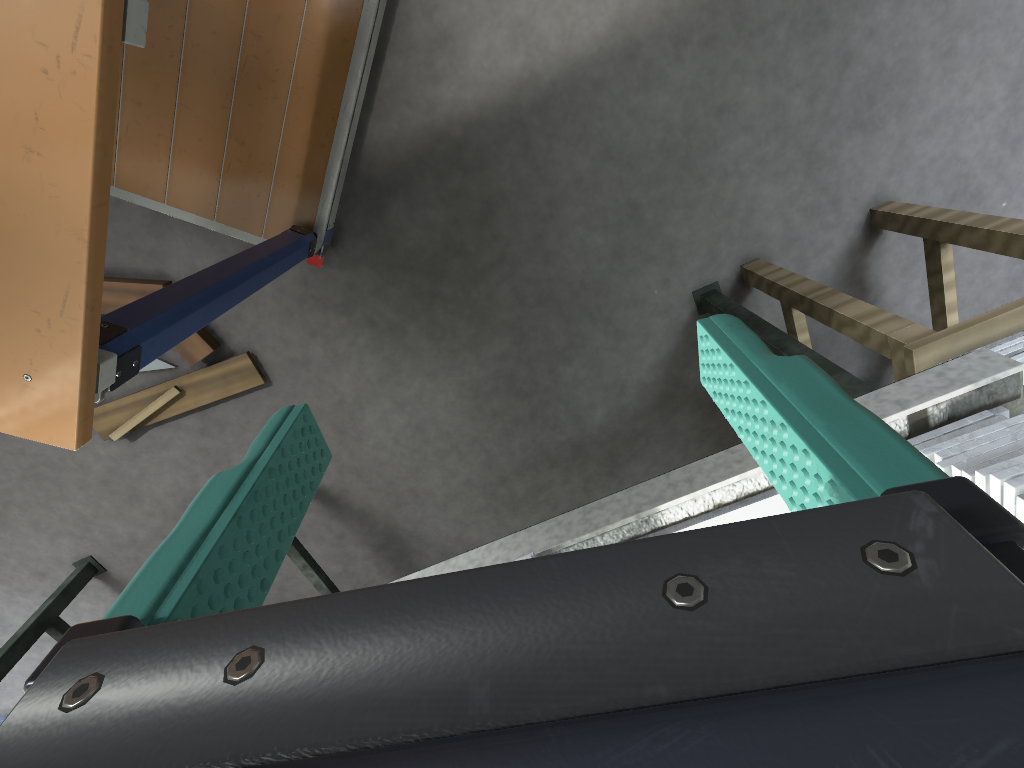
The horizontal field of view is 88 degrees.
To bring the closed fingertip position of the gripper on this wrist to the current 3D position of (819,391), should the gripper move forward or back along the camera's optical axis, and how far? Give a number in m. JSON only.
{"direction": "back", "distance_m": 0.051}

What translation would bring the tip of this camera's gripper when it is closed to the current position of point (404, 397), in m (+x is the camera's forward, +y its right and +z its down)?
(1.183, -0.268, 0.032)

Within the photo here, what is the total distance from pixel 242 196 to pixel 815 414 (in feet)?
3.580

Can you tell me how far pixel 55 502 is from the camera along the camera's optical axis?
4.609 ft

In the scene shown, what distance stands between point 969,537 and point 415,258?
3.963 feet

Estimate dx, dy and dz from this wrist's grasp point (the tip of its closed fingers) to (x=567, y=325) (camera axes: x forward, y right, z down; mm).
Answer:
(1129, 137, -144)

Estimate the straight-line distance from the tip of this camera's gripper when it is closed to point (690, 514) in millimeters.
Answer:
487

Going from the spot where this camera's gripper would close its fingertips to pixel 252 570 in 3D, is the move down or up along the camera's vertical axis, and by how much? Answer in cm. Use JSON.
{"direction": "down", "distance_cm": 3.8}

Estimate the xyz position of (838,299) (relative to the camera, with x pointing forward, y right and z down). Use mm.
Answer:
(936, 576, -149)

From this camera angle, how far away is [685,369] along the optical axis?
1348mm

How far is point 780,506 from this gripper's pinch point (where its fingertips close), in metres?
0.522

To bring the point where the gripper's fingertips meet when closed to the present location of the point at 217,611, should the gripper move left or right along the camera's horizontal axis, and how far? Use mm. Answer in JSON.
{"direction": "left", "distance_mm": 53}

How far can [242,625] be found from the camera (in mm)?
66

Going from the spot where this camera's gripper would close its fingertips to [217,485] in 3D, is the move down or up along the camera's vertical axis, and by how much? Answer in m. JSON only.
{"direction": "down", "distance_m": 0.021}

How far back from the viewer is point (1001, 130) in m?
1.153

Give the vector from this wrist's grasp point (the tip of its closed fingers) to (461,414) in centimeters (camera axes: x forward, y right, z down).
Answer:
(121.2, -12.7, 7.6)

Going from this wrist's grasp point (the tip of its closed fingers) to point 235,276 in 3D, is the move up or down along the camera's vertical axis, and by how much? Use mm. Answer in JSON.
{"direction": "up", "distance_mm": 140}

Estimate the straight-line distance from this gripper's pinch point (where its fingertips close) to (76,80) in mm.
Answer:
353

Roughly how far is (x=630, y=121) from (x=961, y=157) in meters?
0.750

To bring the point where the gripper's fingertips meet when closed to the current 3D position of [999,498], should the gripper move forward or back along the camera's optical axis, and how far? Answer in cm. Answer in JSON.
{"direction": "forward", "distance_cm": 28.5}
